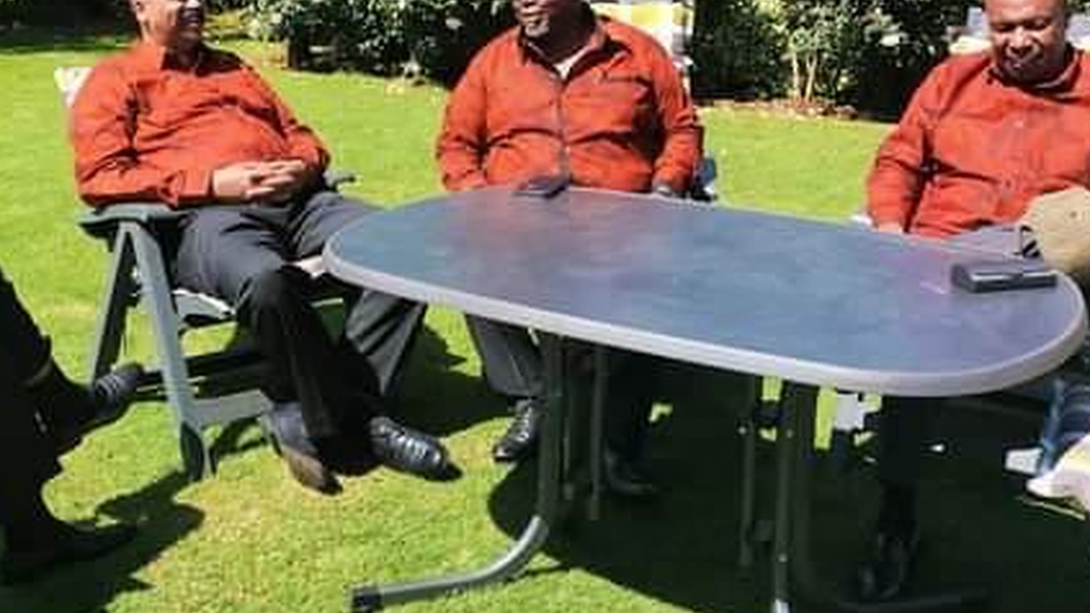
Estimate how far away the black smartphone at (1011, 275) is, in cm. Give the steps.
Edge pixels: (951, 281), (1056, 271)
Actual size parallel to the image plane ≈ 19.6 cm
Apparent size = √((1056 - 951)² + (281 - 271)²) = 105 px
Focal length ≈ 1290 px
Distance from the camera = focal length × actual size / apparent size = 1290 × 19.6 / 105 = 240.8 cm
